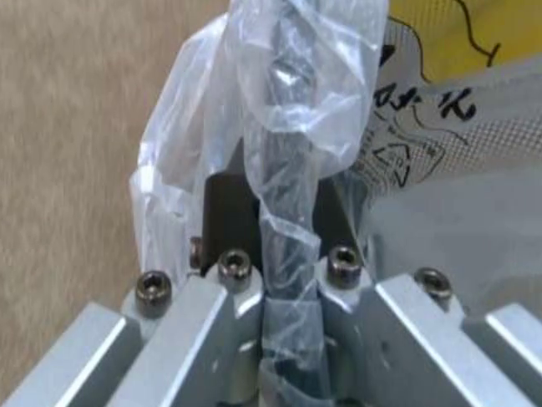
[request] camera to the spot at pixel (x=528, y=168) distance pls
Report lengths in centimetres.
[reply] 22.7
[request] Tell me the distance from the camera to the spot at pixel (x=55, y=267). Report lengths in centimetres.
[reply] 33.7
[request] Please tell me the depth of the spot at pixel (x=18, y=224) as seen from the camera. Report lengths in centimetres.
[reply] 33.9
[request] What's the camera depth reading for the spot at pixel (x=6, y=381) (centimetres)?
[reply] 30.9
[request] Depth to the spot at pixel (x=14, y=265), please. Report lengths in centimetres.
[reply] 33.0
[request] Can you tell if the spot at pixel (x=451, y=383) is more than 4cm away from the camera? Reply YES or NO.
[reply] YES
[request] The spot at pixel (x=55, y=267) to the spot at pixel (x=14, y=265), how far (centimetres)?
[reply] 3.5
